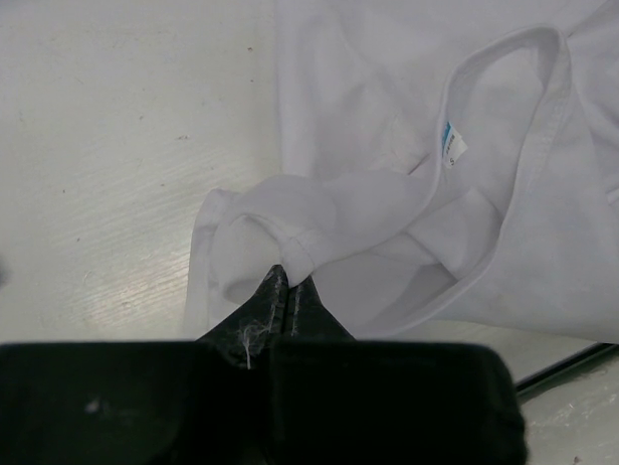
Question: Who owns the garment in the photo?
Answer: I can't tell from the photo who owns it.

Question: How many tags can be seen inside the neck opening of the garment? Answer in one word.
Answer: One

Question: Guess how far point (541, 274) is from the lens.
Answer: Depth: 23.5 centimeters.

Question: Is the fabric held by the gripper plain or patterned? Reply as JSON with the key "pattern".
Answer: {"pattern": "plain"}

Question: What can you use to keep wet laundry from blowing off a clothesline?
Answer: Clothes pegs

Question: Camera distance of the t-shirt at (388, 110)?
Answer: About 26.7 centimeters from the camera.

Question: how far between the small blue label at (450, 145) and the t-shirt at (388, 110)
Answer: approx 4.8 centimeters

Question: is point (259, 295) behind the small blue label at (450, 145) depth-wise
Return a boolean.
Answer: False

